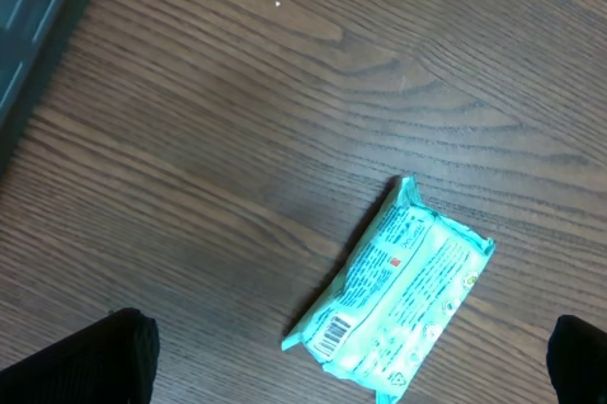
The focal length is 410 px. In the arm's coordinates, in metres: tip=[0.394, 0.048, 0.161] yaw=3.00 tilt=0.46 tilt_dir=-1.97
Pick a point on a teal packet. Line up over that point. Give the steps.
Teal packet: pixel (371, 325)
Spot straight below the gripper: (314, 238)
Offset right in the picture ≈ 0.033 m
Offset up in the picture ≈ -0.050 m
Picture right, in the arm's axes = (cos(yaw), sin(yaw)) = (cos(3.00), sin(3.00)) = (-0.990, 0.141)
Picture up, in the arm's axes = (-sin(yaw), cos(yaw)) = (-0.141, -0.990)
Move = offset right × picture right + offset up × picture up = 0.033 × (-0.990, 0.141) + (-0.050) × (-0.141, -0.990) = (-0.026, 0.054) m
Goal = tip + move = (0.394, 0.048) + (-0.026, 0.054) = (0.368, 0.102) m
Distance to move = √((-0.026)² + 0.054²) = 0.060 m
Lined up already (within 0.02 m)? 0.060 ≥ 0.02, so no
